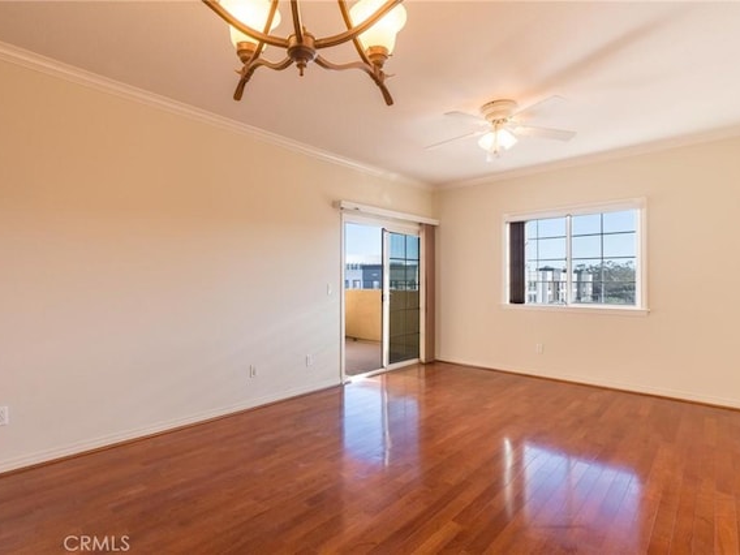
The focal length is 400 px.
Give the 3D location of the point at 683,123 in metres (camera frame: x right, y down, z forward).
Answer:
(2.94, -1.46, 3.83)

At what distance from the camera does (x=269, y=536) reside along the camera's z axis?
197cm

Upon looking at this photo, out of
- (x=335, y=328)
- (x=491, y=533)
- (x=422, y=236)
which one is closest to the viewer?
(x=491, y=533)

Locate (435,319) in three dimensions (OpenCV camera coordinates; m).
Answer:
(1.01, 0.65, 6.20)

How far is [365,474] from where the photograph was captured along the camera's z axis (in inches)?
102

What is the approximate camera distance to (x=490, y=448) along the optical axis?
118 inches

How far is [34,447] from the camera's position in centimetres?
261

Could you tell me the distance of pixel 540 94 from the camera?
3191 millimetres

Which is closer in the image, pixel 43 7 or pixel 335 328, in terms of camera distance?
pixel 43 7

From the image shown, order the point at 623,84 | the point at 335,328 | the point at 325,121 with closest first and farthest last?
the point at 623,84, the point at 325,121, the point at 335,328

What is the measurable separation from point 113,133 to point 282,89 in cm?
134

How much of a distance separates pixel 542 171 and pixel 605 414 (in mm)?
3039

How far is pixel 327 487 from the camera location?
242 cm

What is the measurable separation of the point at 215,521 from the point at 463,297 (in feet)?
15.1

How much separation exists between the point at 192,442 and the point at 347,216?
295cm

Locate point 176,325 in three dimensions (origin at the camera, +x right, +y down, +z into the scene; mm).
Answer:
(-1652, 403, 3336)

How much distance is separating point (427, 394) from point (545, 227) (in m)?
2.76

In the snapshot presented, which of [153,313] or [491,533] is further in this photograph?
[153,313]

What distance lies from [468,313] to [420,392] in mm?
1862

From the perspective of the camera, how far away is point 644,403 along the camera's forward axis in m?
4.17

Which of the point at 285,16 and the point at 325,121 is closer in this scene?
the point at 285,16

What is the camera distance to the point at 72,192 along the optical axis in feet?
9.16

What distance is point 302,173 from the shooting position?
442 centimetres
